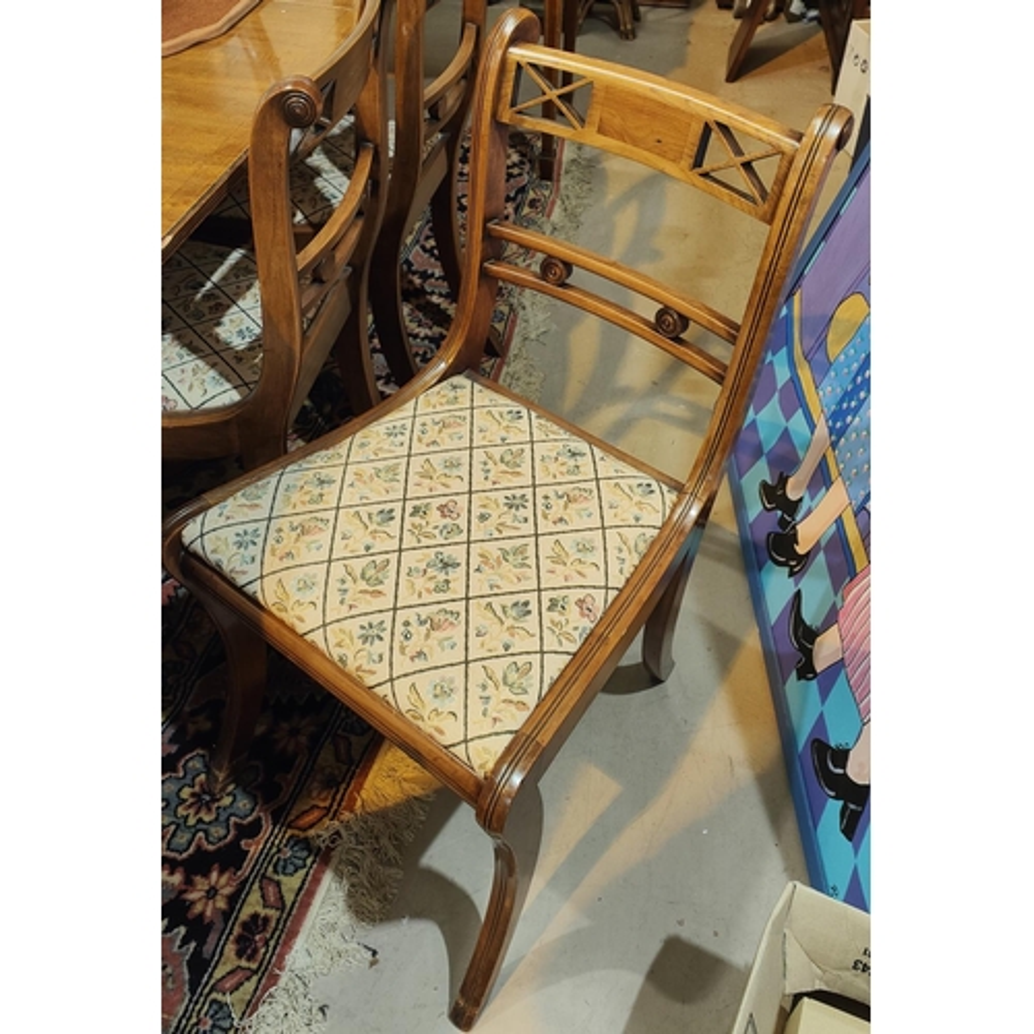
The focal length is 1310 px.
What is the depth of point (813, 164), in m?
1.163
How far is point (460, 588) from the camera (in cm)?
128.7
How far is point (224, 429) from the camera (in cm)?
147.3
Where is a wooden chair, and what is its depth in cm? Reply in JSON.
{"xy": [503, 489], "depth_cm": 136.8}
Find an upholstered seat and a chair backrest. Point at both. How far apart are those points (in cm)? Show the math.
Upholstered seat: pixel (445, 557), depth ~ 131.0 cm
Chair backrest: pixel (675, 151), depth ~ 124.8 cm
Difference in the image plane ~ 44.8 cm
Depth difference = 131.0 - 124.8 = 6.2 cm
Straight-line distance = sqrt(difference in the image plane**2 + depth difference**2) = sqrt(44.8**2 + 6.2**2) = 45.2 cm
